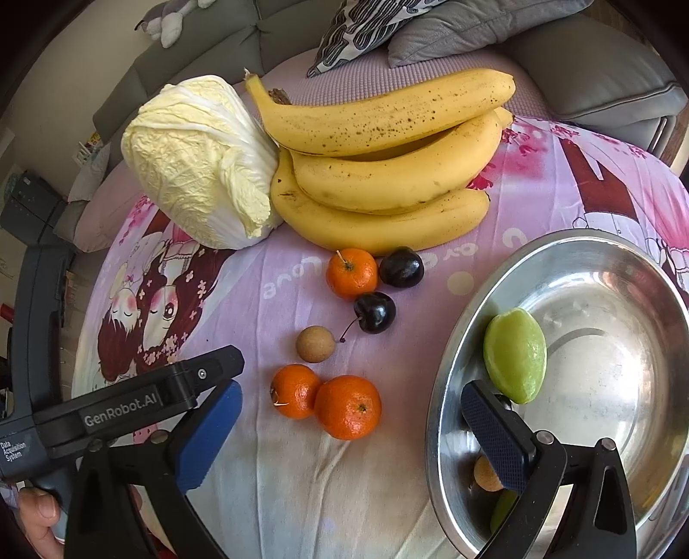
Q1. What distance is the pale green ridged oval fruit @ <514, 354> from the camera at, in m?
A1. ~0.117 m

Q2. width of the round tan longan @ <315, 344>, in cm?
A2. ~2.8 cm

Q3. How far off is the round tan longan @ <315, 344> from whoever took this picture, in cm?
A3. ~17.0 cm

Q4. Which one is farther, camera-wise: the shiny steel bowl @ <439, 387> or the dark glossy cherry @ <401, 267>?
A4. the dark glossy cherry

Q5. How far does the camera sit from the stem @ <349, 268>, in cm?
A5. ~17.4 cm

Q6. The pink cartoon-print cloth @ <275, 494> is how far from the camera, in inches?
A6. ~6.1 in

